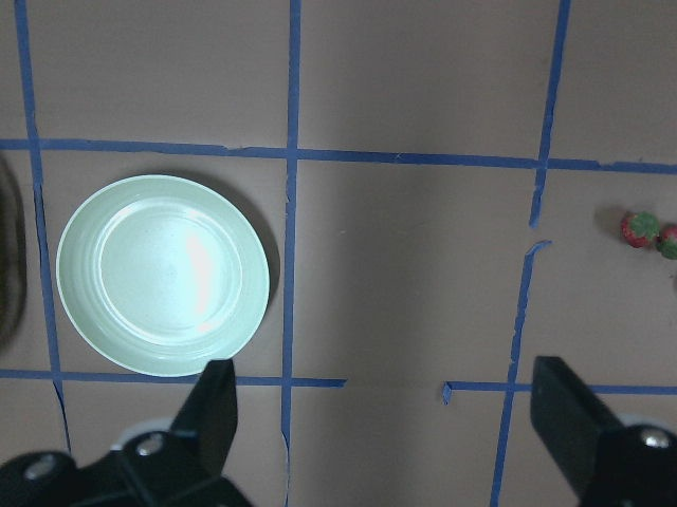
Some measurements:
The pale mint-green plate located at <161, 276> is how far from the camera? 481 millimeters
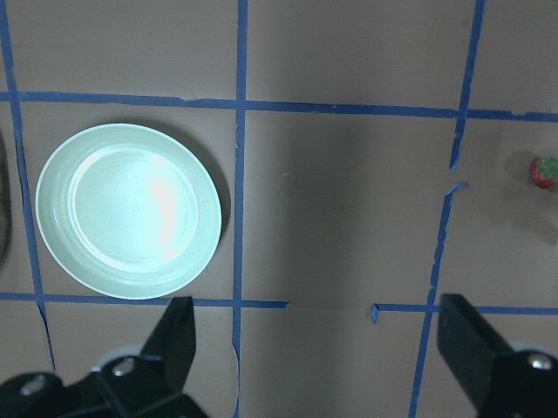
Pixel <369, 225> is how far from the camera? 473 millimeters
